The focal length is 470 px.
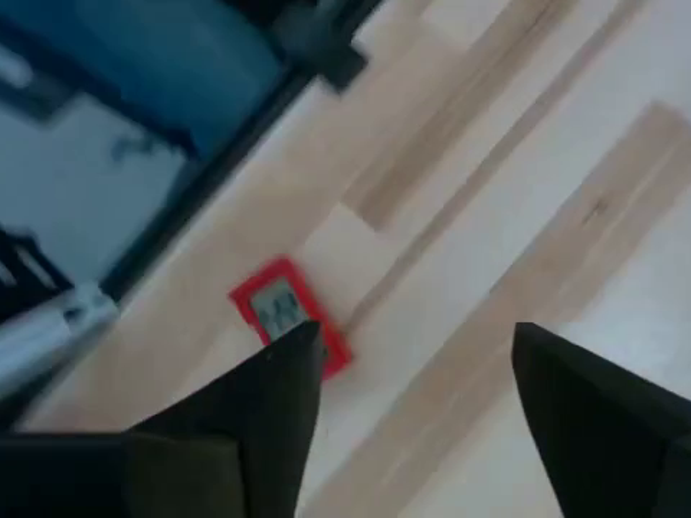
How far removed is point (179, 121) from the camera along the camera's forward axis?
26.4cm

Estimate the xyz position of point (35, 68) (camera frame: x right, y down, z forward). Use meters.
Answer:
(-0.181, -0.112, 0.285)

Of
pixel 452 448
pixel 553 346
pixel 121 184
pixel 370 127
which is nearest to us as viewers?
pixel 553 346

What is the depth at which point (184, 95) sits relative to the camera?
0.264 metres

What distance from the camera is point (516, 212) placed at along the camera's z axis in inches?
8.85

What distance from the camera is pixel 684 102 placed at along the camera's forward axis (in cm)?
21.5

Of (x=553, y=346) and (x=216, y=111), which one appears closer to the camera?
(x=553, y=346)

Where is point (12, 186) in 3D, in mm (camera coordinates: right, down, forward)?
(-192, -42, 281)

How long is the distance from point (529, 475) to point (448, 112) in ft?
0.589

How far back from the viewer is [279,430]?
0.075 m

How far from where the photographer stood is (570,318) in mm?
214

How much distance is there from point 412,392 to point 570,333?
8.0cm

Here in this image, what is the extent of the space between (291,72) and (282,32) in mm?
21

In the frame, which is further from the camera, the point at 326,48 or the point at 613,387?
the point at 326,48

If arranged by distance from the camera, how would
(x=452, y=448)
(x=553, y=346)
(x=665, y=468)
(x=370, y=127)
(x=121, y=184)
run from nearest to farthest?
(x=665, y=468) → (x=553, y=346) → (x=452, y=448) → (x=370, y=127) → (x=121, y=184)

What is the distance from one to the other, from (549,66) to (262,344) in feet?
0.650

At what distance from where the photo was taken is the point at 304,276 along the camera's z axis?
0.791 ft

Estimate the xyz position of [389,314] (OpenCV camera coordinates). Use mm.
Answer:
(22, 27, 231)

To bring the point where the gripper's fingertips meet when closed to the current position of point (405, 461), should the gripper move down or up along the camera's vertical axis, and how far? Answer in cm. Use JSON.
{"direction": "down", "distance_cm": 7.8}

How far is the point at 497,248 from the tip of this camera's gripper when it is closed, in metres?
0.132

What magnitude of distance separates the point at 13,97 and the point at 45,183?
0.191ft

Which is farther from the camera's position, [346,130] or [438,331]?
[346,130]

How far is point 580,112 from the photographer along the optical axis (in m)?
0.224

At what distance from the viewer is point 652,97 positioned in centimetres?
21.8

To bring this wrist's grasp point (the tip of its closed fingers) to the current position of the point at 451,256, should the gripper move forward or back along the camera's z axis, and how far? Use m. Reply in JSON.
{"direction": "forward", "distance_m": 0.120}

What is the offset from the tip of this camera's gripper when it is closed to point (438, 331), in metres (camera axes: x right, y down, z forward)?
(0.028, 0.016, 0.117)

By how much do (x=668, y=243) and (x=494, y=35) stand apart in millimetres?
134
